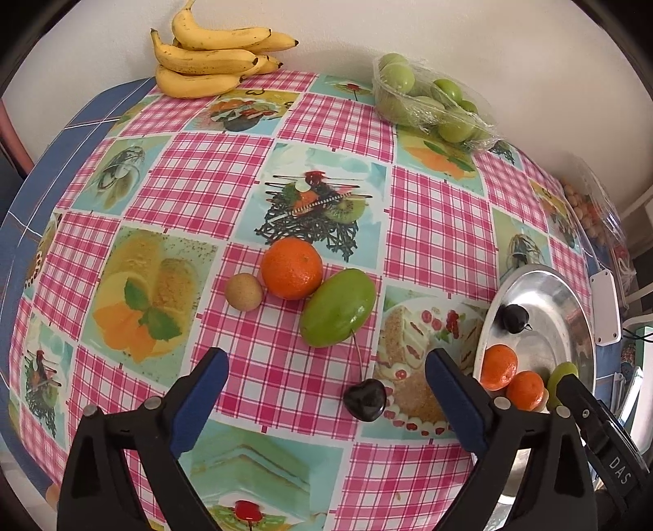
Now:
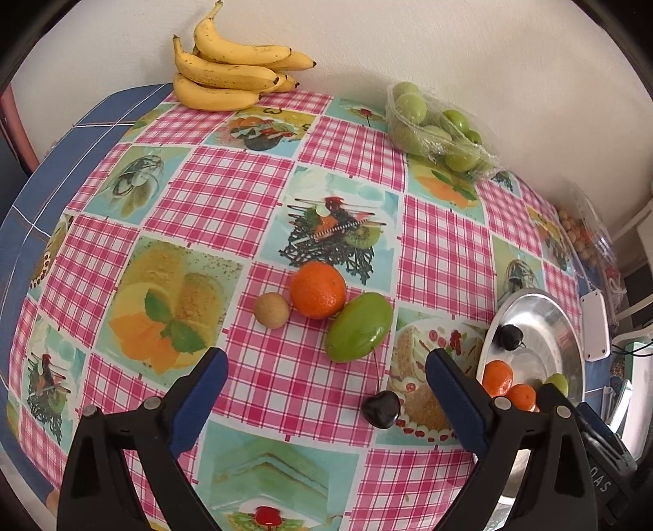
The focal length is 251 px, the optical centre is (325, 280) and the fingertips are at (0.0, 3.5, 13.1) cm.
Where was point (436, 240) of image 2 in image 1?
[429, 213]
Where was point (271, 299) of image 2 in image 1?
[241, 280]
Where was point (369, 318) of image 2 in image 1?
[347, 297]
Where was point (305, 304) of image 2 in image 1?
[275, 283]
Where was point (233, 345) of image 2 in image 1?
[207, 331]
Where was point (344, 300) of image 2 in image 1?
[320, 278]
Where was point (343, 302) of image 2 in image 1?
[318, 280]
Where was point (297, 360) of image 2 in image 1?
[273, 345]
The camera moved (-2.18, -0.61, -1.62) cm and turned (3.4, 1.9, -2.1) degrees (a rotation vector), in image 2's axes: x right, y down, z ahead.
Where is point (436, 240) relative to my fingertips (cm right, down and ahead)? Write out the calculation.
Same point in image 1: (429, 213)
Lens distortion: small
Without the rotation = (429, 213) rotated by (-3.4, -1.9, 2.1) degrees = (420, 233)
Parallax in x = 420 − 436 = -16 px
Pixels from centre = 420 − 325 = 95 px
Depth = (focal length × move right − pixels from centre × move ahead) ÷ parallax = (251 × (-2.18) − 95 × (-1.62)) ÷ (-16) = (-547.18 − (-153.9)) ÷ (-16) = -393.28 ÷ (-16) = 24.6 cm
Right of the camera ≈ 11.8 cm
Down from the camera ≈ -4.3 cm
From the fingertips = (right, down, depth) − fingertips = (11.8, -4.3, 24.6) − (0.0, 3.5, 13.1) = (11.8, -7.8, 11.5) cm
Would the fingertips close on that exact spot? no
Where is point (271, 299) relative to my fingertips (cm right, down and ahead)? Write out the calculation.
Same point in image 1: (241, 280)
Lens distortion: small
Without the rotation = (241, 280) rotated by (-3.4, -1.9, 2.1) degrees = (231, 292)
Parallax in x = 231 − 271 = -40 px
Pixels from centre = 231 − 325 = -94 px
Depth = (focal length × move right − pixels from centre × move ahead) ÷ parallax = (251 × (-2.18) − (-94) × (-1.62)) ÷ (-40) = (-547.18 − 152.28) ÷ (-40) = -699.46 ÷ (-40) = 17.5 cm
Right of the camera = (x − centre x) × depth ÷ focal length = (271 − 325) × 17.5 ÷ 251 = -3.8 cm
Down from the camera = (y − centre y) × depth ÷ focal length = (299 − 280) × 17.5 ÷ 251 = 1.3 cm
From the fingertips = (right, down, depth) − fingertips = (-3.8, 1.3, 17.5) − (0.0, 3.5, 13.1) = (-3.8, -2.2, 4.4) cm
Would the fingertips close on that exact spot? no
